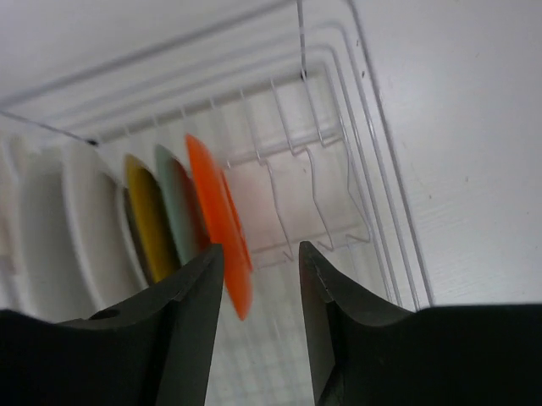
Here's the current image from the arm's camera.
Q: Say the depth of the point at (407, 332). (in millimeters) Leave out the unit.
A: 36
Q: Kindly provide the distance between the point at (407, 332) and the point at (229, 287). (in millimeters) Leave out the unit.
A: 177
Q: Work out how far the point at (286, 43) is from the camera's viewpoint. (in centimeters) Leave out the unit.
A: 32.3
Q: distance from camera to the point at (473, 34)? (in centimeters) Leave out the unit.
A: 30.4
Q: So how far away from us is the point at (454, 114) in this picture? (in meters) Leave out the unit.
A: 0.312
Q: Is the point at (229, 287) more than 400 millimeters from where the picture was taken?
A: nope
